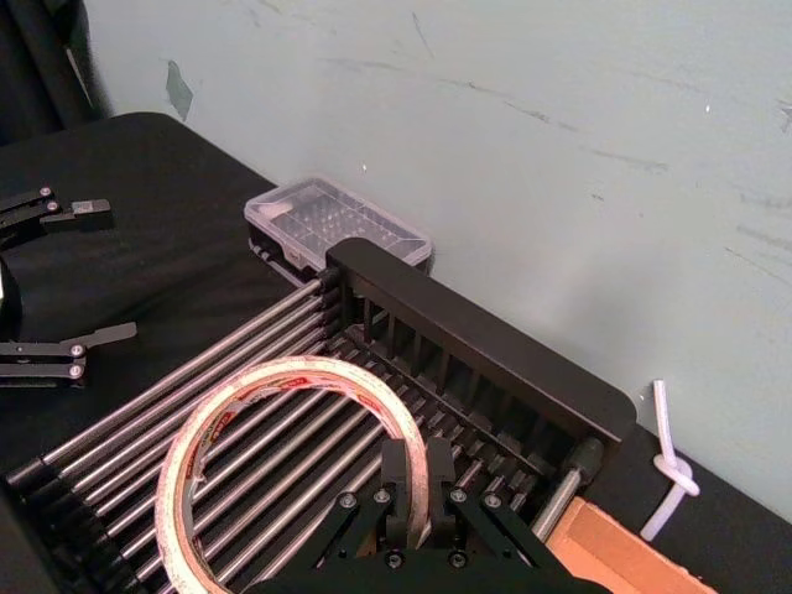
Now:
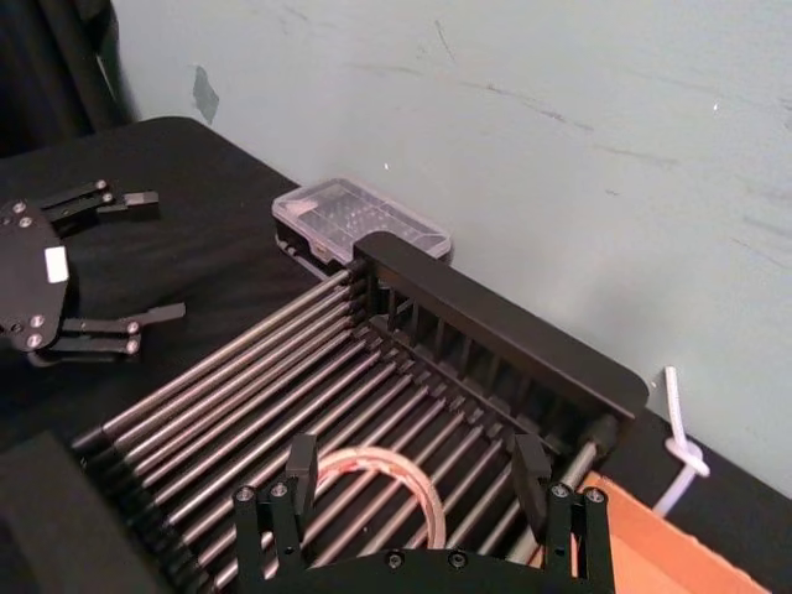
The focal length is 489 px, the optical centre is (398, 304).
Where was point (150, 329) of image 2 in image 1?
[99, 350]
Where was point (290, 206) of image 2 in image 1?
[263, 208]
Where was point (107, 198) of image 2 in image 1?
[51, 207]
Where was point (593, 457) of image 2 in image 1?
[577, 484]
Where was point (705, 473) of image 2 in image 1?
[695, 492]
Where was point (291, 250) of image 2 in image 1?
[265, 255]
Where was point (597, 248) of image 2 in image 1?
[582, 255]
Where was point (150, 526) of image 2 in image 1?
[101, 562]
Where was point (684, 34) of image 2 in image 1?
[675, 29]
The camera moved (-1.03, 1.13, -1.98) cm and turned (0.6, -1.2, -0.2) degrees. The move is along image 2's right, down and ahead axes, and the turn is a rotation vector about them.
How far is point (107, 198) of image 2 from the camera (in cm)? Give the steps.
In image 1: (51, 207)
Lens distortion: small
With the camera's turn undone = (51, 207) rotated by (-0.6, 1.2, 0.2) degrees = (67, 212)
Parallax in x = 67 - 107 = -40 px
Pixels from centre = 67 - 398 = -331 px
Depth = (focal length * move right - pixels from centre * move ahead) / parallax = (489 * (-1.03) - (-331) * (-1.98)) / (-40) = (-503.67 - 655.38) / (-40) = -1159.05 / (-40) = 29.0 cm
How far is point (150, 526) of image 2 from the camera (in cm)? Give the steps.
In image 1: (101, 562)
Lens distortion: small
With the camera's turn undone = (101, 562) rotated by (-0.6, 1.2, 0.2) degrees = (112, 564)
Parallax in x = 112 - 150 = -38 px
Pixels from centre = 112 - 398 = -286 px
Depth = (focal length * move right - pixels from centre * move ahead) / parallax = (489 * (-1.03) - (-286) * (-1.98)) / (-38) = (-503.67 - 566.28) / (-38) = -1069.95 / (-38) = 28.2 cm
